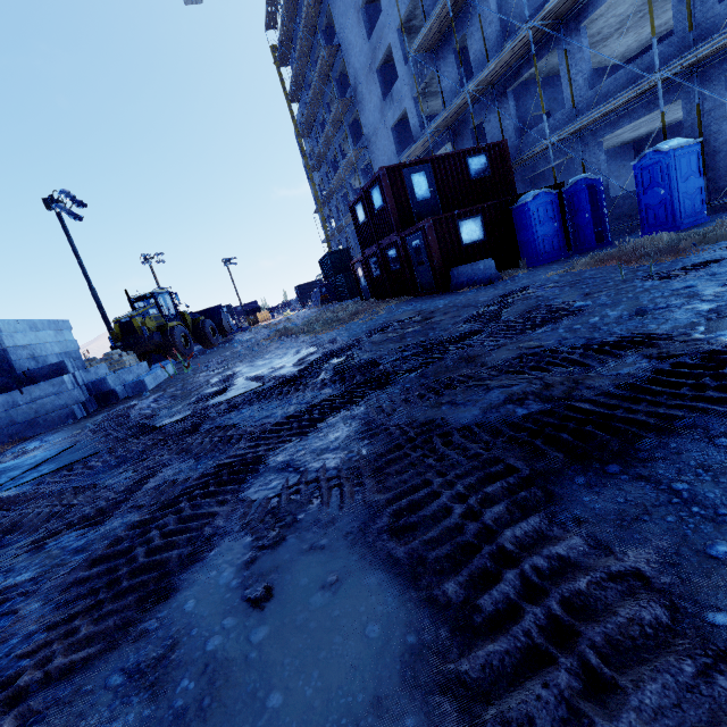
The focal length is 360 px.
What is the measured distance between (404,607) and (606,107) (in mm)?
16344

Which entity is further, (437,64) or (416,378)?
(437,64)

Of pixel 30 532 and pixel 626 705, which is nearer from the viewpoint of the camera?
pixel 626 705

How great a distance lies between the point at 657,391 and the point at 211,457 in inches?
158

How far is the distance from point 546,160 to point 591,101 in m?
2.72

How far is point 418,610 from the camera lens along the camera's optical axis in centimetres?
138

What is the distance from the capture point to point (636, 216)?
45.2 ft

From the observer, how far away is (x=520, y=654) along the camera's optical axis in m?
1.02

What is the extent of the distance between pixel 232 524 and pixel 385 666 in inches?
57.5

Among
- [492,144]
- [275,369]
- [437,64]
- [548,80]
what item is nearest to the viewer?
[275,369]

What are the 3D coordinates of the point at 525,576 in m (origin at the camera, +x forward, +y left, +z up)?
(1.25, -0.55, -0.73)

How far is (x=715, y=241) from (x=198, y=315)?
85.1 feet

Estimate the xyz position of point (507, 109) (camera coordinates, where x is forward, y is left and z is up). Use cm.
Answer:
(1748, -691, 1221)

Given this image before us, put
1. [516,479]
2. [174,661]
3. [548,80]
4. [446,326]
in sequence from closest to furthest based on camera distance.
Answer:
[174,661] < [516,479] < [446,326] < [548,80]

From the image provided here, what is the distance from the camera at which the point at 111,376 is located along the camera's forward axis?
1060 cm

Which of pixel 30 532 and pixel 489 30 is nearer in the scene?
pixel 30 532

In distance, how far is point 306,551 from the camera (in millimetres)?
1884

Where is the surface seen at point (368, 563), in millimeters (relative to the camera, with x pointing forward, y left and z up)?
(1663, -23, -917)

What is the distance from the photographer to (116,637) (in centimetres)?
159

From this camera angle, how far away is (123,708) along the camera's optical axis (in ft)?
4.15

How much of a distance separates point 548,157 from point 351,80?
2270cm

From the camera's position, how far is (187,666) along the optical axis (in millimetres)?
1410

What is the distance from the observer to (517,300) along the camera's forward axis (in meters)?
6.80
